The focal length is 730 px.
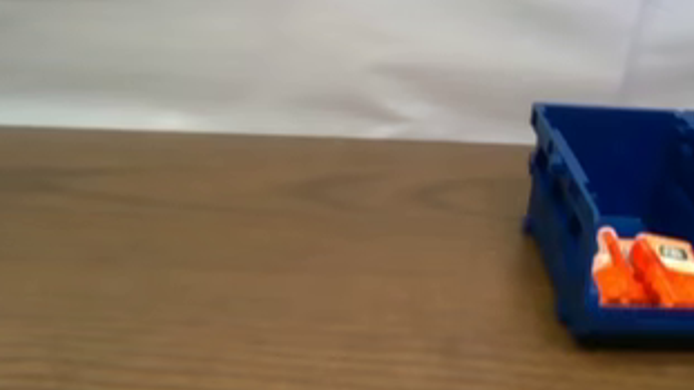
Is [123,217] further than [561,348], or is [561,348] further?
[123,217]

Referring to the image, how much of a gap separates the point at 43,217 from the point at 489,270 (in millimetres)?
292

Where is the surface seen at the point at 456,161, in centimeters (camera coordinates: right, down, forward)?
(8.7, -2.6, 57.6)

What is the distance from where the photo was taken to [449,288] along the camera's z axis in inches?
16.77

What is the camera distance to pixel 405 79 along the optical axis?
22.34 inches

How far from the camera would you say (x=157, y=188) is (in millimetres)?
523

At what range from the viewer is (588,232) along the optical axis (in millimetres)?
352

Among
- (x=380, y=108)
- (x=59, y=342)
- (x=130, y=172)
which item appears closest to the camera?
(x=59, y=342)

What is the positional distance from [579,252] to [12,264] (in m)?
0.324

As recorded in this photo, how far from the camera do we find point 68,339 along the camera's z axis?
373 mm

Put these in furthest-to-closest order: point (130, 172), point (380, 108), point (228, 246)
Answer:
point (380, 108) → point (130, 172) → point (228, 246)

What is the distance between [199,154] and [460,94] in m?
0.208

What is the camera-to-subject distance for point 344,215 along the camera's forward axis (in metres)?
0.500

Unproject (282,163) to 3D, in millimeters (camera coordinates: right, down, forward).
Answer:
(-49, -23, 563)

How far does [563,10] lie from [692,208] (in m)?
0.192

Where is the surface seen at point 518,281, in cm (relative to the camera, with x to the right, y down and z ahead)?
(10.5, 5.3, 43.3)

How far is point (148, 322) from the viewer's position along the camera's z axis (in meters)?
0.388

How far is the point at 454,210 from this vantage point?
512mm

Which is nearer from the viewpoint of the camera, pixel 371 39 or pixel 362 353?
pixel 362 353

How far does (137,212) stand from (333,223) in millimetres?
132

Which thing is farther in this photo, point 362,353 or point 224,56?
point 224,56

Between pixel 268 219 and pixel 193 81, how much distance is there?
0.491 ft

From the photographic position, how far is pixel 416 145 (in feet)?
1.959
